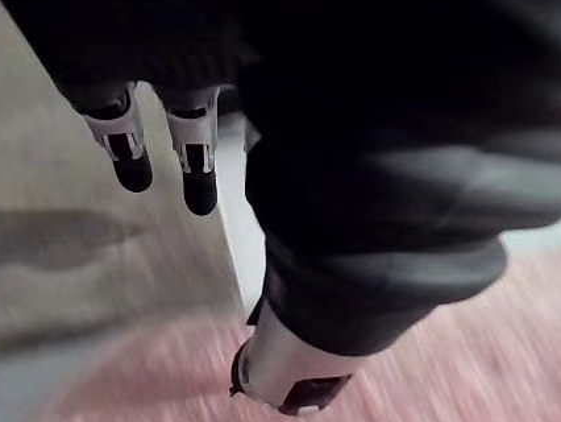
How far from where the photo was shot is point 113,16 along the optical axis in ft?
0.239

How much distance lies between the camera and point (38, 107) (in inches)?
6.30

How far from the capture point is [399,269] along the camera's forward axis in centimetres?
6.5

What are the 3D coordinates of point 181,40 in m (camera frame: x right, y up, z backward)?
(-0.018, 0.031, -0.076)

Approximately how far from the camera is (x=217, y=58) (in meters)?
0.077

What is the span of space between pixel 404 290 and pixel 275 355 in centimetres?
3.5

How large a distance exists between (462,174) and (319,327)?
0.037 meters

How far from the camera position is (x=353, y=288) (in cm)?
6.6

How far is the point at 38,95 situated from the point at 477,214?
16.5cm

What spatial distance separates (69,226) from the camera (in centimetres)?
18.3

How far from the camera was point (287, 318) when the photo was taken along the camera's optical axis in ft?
0.261

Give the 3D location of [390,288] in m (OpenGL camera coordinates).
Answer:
(0.018, -0.013, -0.065)

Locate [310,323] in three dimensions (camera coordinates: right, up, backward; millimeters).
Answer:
(6, -22, -76)

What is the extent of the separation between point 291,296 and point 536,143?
44 millimetres

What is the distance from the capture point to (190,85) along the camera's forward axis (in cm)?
8.9

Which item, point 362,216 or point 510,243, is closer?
point 362,216

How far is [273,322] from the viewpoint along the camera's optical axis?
0.083 metres

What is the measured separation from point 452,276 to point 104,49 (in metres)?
0.078
